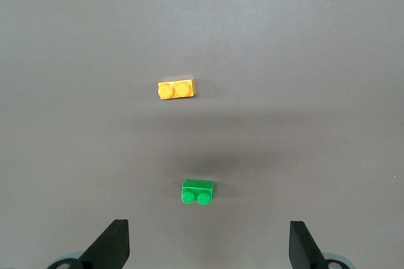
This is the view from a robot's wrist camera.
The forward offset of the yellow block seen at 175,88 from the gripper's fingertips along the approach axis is 354 millimeters.
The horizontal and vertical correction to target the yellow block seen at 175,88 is 87 millimeters left and 98 millimeters up.
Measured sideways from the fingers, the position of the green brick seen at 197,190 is 51 millimeters left.
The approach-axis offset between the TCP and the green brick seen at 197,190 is 381 millimeters.
